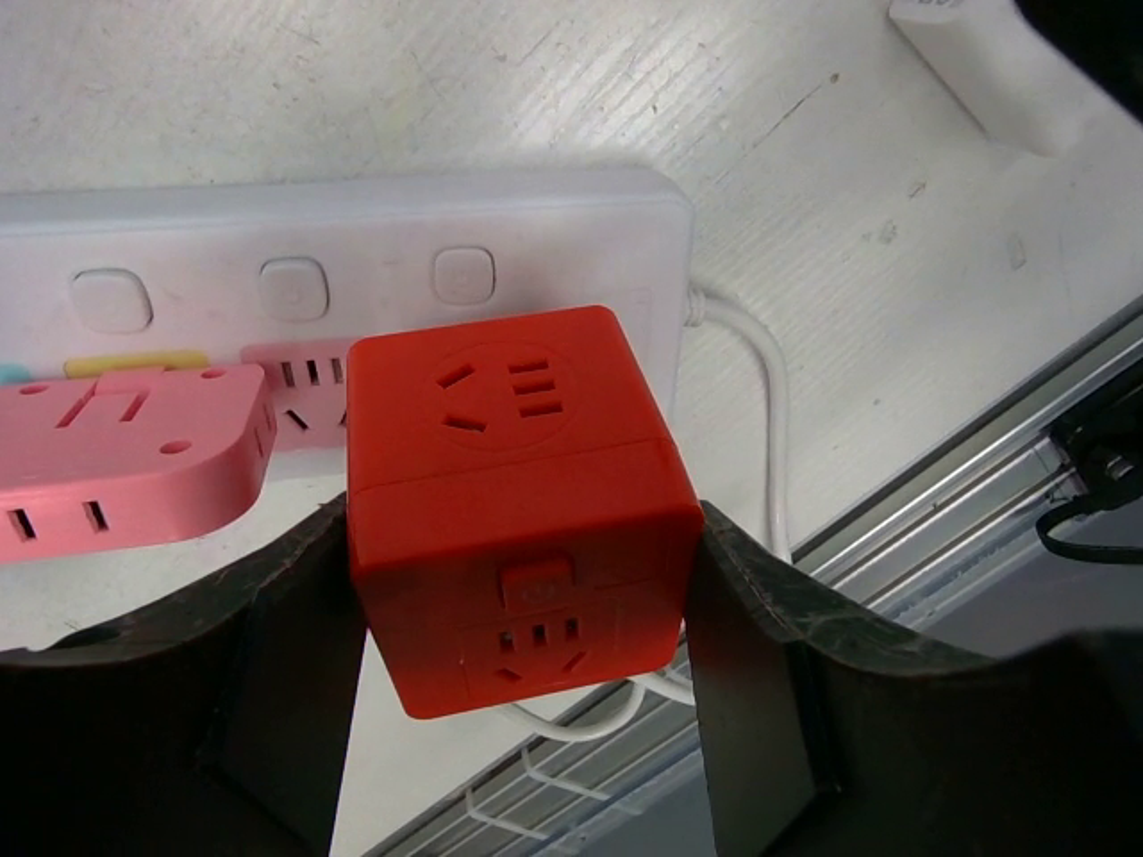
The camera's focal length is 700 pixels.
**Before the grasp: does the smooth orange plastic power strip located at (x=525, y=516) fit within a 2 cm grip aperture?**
No.

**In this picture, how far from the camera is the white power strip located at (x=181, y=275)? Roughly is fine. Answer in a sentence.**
The white power strip located at (x=181, y=275) has a depth from the camera of 0.16 m.

